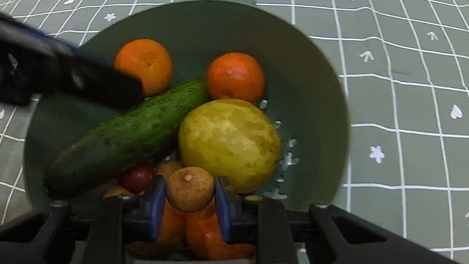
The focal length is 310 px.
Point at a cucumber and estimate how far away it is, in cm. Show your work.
Position in the image: (129, 136)
Endpoints: (115, 116), (140, 162)
Span in the image = √((140 - 115)² + (162 - 116)²) = 52 px
Real span ≈ 3.5 cm
Depth = focal length · real span / span in the image = 310 · 3.5 / 52 = 20.9 cm
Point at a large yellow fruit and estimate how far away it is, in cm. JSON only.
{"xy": [228, 142], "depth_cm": 18.0}
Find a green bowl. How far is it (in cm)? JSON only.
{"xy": [320, 94], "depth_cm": 18.1}
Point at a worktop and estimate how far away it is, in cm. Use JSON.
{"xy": [424, 62], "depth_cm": 24.7}
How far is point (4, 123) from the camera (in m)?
0.307
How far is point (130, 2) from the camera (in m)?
0.380
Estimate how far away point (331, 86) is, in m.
0.170
